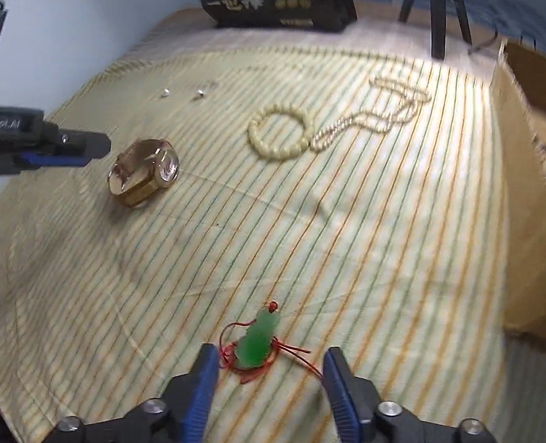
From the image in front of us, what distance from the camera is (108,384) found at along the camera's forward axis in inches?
5.44

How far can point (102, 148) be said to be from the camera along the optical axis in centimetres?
17.8

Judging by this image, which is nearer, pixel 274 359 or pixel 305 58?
pixel 274 359

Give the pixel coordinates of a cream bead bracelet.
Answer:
(251, 134)

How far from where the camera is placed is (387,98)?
0.222 metres

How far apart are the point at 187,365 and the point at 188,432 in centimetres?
8.3

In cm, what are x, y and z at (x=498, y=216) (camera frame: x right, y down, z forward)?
(14.0, -1.0, 14.4)

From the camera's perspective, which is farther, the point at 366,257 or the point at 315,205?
the point at 315,205

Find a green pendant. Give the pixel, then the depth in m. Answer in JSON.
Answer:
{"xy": [257, 338], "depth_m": 0.135}

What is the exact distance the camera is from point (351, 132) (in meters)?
0.204

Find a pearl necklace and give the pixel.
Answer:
[376,116]

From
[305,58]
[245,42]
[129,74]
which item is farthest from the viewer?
[129,74]

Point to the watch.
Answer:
(145, 172)

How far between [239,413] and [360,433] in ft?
0.261

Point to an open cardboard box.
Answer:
(517, 209)

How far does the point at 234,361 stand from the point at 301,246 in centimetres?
7.2

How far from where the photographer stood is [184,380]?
0.082 metres

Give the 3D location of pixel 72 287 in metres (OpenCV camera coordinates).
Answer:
(-0.156, 0.044, 0.185)

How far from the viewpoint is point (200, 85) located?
0.291 m

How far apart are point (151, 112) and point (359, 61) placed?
221 millimetres

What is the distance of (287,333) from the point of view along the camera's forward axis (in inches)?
5.37

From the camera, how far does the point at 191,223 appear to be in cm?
18.8
